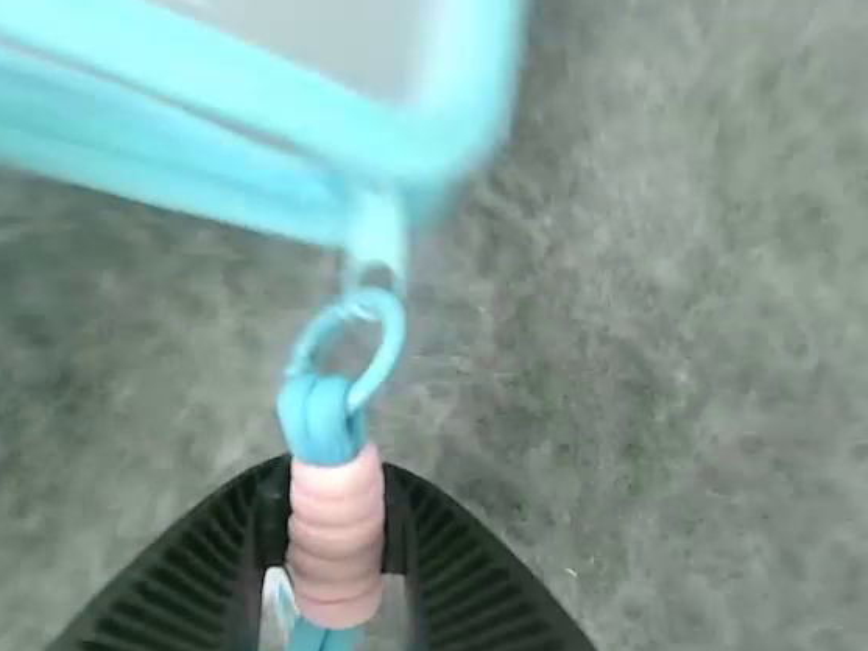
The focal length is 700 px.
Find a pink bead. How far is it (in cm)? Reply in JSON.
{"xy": [335, 524], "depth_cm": 11.5}
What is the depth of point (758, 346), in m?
0.20
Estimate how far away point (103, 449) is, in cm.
19.0
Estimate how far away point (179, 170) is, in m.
0.12
